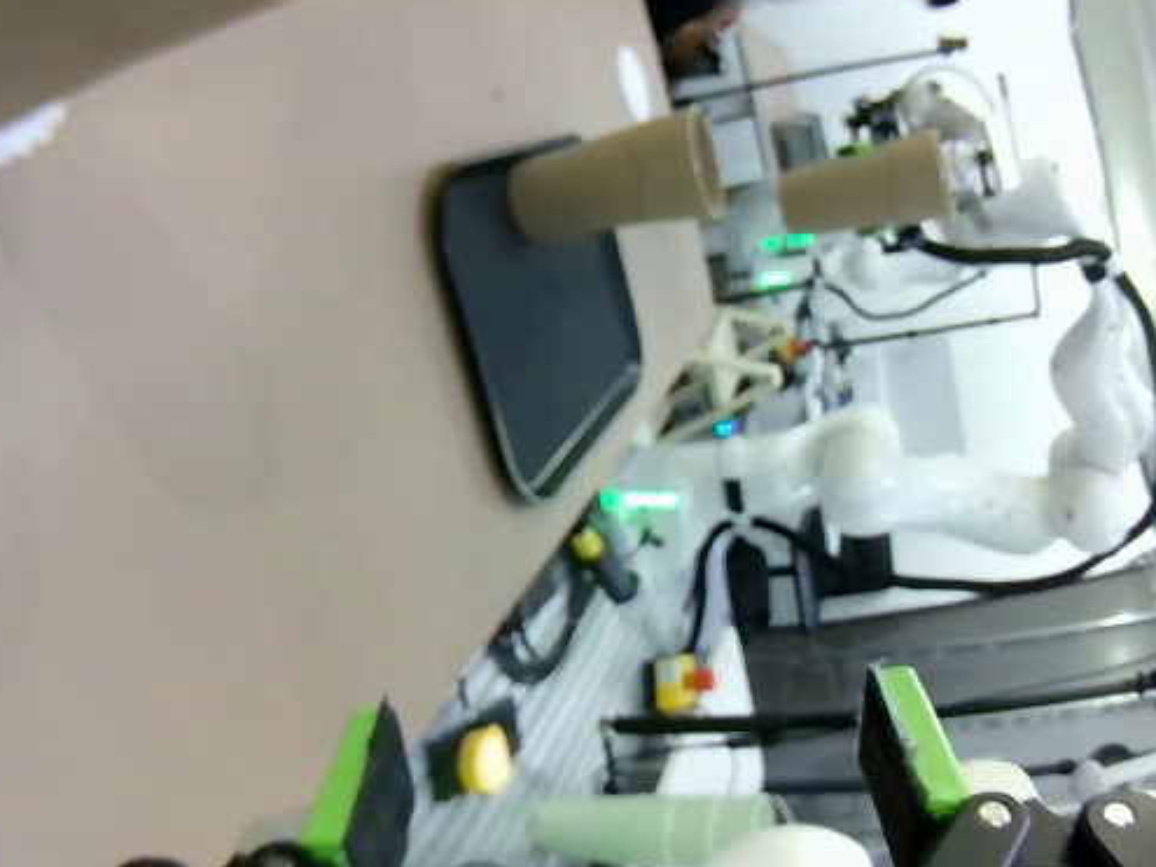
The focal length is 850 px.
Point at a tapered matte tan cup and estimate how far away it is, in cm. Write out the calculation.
Location: (652, 171)
Edges: (603, 139), (624, 225)
Span in pixels = √((624 − 603)² + (225 − 139)²) = 89 px
Real span ≈ 6.8 cm
Distance = focal length × real span / span in pixels = 850 × 6.8 / 89 = 64.9 cm
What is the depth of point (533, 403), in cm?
67.3
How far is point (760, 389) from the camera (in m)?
2.21
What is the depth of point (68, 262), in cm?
30.2
